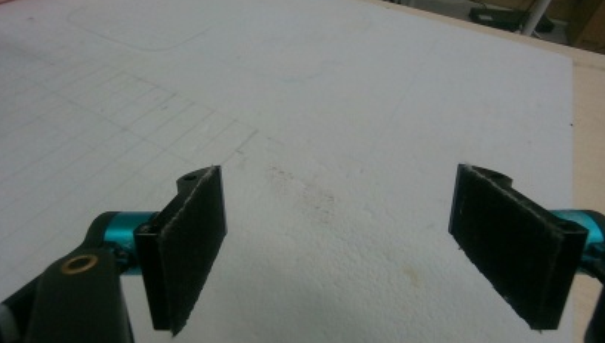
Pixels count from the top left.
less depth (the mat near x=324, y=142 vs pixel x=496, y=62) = The mat near x=324, y=142.
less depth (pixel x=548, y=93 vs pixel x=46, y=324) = Pixel x=46, y=324.
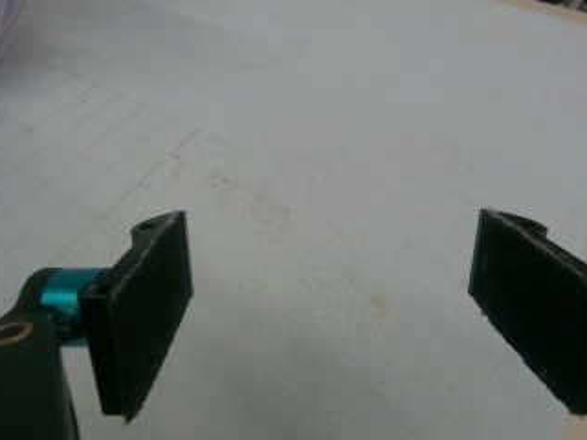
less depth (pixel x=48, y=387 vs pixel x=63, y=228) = Pixel x=48, y=387.
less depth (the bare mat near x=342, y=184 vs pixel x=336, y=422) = Pixel x=336, y=422.
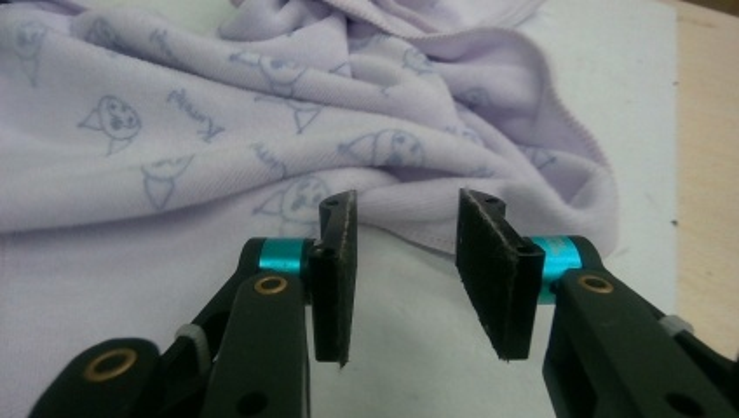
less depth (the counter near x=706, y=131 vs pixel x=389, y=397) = Pixel x=389, y=397.
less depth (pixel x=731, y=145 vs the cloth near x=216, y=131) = The cloth near x=216, y=131.
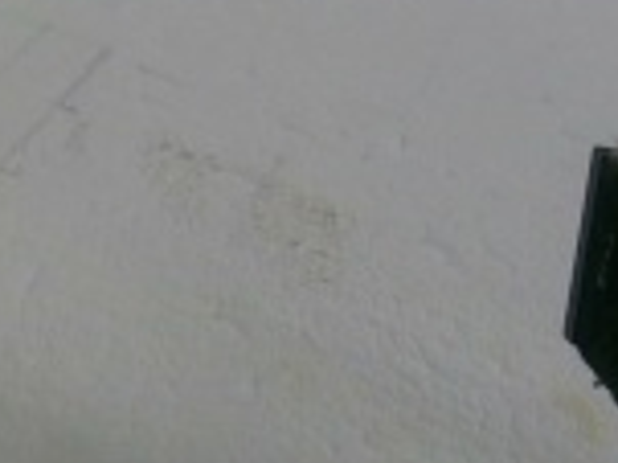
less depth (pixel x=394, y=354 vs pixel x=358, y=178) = Pixel x=394, y=354.
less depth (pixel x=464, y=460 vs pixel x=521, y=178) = Pixel x=464, y=460.
